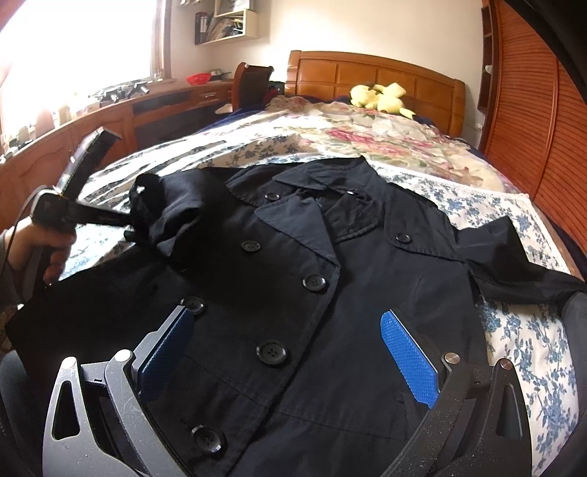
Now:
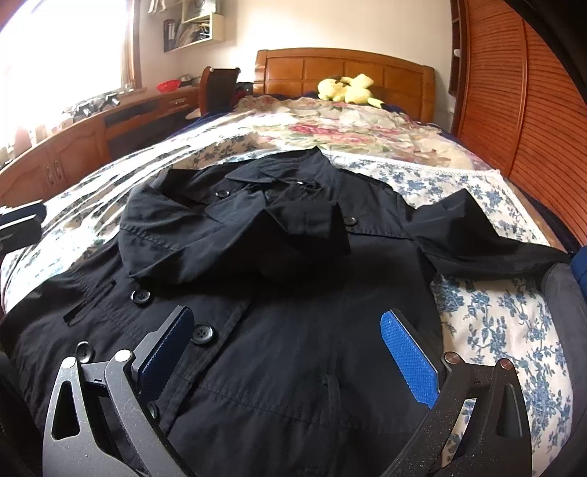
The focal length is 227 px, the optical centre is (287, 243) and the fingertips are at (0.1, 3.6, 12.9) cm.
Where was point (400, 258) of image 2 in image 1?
[452, 279]
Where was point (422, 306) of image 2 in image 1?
[473, 327]
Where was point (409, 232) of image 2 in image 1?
[460, 255]
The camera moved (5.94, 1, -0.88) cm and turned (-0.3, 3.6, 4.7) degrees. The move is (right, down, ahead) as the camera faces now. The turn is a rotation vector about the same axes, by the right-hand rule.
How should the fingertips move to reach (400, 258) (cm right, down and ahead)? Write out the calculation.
In image 1: (452, 279)
Lens distortion: too large to triangulate
Depth by eye ≈ 23.3 cm
Right of the camera ≈ 12.8 cm
Down from the camera ≈ 1.7 cm
Offset = (right, down, depth) - fingertips = (12.8, 1.7, 23.3) - (0.1, 3.6, 12.9) = (12.7, -1.9, 10.4) cm
Between the fingers? no
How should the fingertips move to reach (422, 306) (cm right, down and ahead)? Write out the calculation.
In image 1: (473, 327)
Lens distortion: too large to triangulate
Depth by eye ≈ 18.5 cm
Right of the camera ≈ 13.1 cm
Down from the camera ≈ 6.1 cm
Offset = (right, down, depth) - fingertips = (13.1, 6.1, 18.5) - (0.1, 3.6, 12.9) = (13.0, 2.5, 5.6) cm
Between the fingers? no
